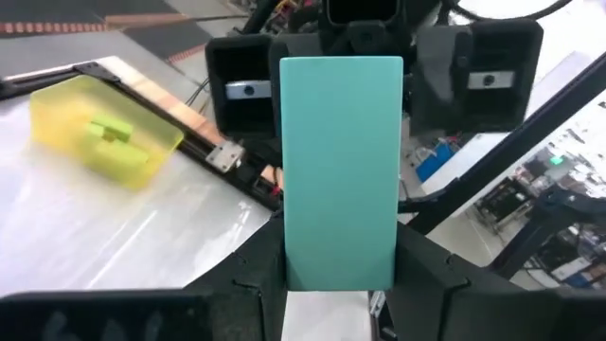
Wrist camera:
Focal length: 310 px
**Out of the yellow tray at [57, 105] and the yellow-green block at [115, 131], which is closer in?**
the yellow tray

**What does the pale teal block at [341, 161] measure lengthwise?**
around 60 mm

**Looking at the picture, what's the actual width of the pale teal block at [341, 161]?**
around 29 mm

